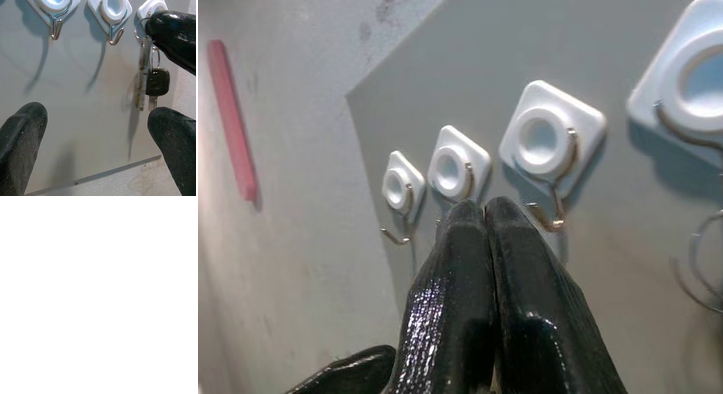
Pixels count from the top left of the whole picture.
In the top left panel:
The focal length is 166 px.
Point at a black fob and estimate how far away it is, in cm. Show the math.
Position in the image: (157, 81)
Edges: (156, 96), (159, 68)
Size in the image = √((159 − 156)² + (96 − 68)²) = 28 px
Physical size ≈ 3.5 cm
Depth = focal length × physical size / size in the image = 166 × 3.5 / 28 = 20.8 cm
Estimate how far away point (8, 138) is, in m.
0.061
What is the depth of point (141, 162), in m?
0.240
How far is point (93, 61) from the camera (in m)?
0.165
